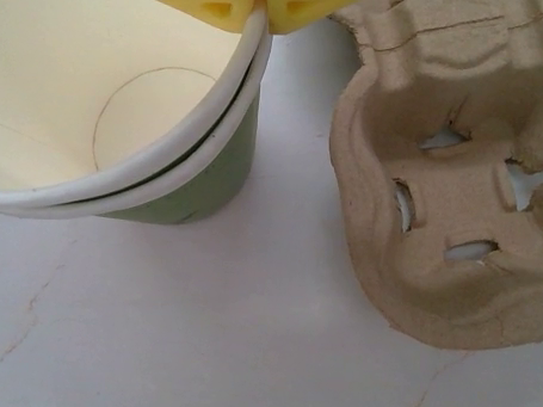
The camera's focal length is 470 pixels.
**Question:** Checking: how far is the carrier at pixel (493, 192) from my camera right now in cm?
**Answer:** 19.3 cm

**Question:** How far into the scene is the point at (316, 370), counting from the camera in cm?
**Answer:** 19.3 cm

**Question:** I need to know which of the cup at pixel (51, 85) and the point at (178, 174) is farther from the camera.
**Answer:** The cup at pixel (51, 85)

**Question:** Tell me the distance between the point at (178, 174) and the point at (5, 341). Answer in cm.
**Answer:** 15.8 cm

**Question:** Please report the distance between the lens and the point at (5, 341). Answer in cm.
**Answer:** 20.0 cm

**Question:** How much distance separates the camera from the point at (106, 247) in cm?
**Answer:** 20.4 cm

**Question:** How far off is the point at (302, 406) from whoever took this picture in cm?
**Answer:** 19.2 cm

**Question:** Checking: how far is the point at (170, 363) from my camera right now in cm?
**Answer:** 19.6 cm

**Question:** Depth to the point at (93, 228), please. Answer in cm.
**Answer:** 20.5 cm

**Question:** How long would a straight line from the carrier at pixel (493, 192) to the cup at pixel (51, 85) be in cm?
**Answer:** 17.0 cm

